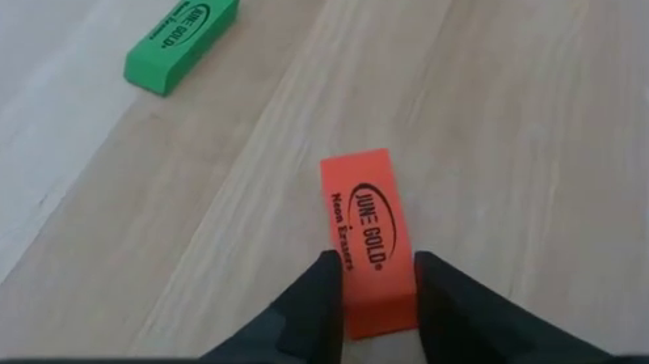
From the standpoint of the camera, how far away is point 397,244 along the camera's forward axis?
10.6cm

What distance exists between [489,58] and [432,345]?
0.09 m

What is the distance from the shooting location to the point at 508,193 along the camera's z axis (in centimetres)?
11.3

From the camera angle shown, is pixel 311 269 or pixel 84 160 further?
pixel 84 160

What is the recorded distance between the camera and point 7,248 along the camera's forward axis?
0.414 ft

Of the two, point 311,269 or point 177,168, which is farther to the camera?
point 177,168

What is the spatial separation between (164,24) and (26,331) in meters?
0.11

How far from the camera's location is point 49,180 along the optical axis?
0.446 feet

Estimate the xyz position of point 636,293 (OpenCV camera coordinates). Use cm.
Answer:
(7.5, 2.7, 9.7)

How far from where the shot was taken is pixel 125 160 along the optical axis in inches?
5.33

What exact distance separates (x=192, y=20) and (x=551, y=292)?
14.1cm

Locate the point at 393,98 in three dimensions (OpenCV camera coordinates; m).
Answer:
(0.022, -0.026, 0.133)

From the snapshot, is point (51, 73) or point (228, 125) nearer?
point (228, 125)

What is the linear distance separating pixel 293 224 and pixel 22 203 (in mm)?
86

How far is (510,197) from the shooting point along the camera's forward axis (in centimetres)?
11.2

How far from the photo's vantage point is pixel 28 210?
0.431ft

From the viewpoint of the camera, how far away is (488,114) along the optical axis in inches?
4.94
